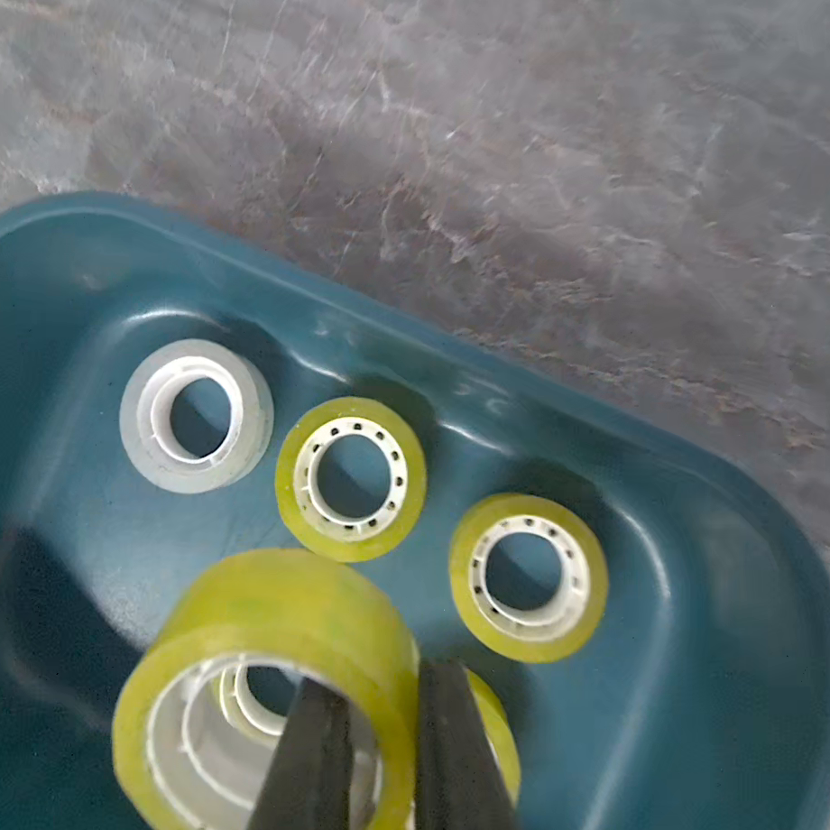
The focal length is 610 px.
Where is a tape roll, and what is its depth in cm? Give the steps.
Location: (546, 631)
Opposite edges: (450, 578), (607, 578)
Size in the image = 607 - 450 = 157 px
True size ≈ 4.8 cm
Depth = focal length * true size / size in the image = 610 * 4.8 / 157 = 18.6 cm
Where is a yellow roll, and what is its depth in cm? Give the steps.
Location: (347, 538)
Opposite edges: (276, 479), (425, 479)
Size in the image = 425 - 276 = 149 px
True size ≈ 4.8 cm
Depth = focal length * true size / size in the image = 610 * 4.8 / 149 = 19.7 cm
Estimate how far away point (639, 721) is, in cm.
19.3
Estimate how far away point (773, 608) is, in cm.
15.7
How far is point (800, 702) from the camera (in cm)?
14.4
